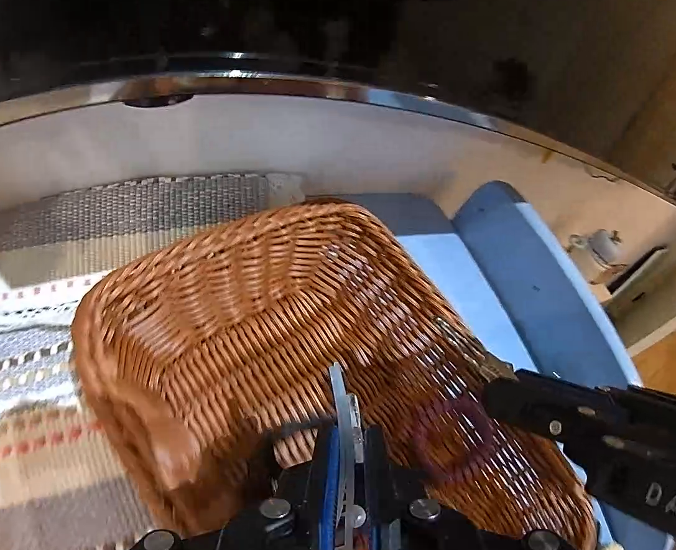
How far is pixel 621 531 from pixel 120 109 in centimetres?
52.7

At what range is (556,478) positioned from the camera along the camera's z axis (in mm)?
184

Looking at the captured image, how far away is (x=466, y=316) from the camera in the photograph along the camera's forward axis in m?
0.32

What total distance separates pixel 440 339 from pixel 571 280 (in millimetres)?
154

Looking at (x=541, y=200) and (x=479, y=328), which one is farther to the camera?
(x=541, y=200)

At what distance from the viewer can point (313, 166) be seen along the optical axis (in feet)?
1.03

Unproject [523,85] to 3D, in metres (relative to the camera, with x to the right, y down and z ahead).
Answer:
(0.089, -0.099, 0.159)

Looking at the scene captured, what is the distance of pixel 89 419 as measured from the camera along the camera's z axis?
173 millimetres

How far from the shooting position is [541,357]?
31.3 centimetres

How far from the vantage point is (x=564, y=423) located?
0.377 feet

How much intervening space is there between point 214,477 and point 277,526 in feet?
0.38

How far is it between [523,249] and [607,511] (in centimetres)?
26.7

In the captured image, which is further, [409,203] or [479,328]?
[409,203]

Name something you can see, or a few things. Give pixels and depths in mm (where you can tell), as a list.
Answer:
- wicker basket [234,302]: 222 mm
- clear hair clip [344,414]

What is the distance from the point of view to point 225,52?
4.06 inches

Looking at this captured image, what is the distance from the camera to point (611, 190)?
0.57m

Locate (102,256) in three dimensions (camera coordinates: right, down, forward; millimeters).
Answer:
(-158, -18, 224)

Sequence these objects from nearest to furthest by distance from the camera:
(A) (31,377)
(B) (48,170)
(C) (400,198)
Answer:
(A) (31,377) → (B) (48,170) → (C) (400,198)
